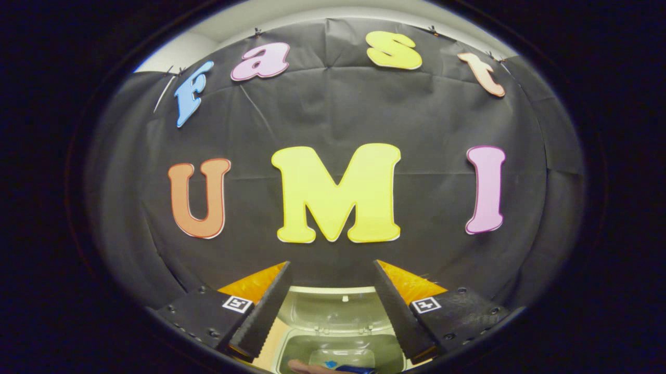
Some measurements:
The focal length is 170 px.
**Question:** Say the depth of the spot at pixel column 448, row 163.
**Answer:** 375 mm

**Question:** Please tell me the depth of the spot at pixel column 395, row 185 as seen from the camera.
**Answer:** 410 mm

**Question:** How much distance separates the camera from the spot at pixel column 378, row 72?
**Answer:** 352 mm

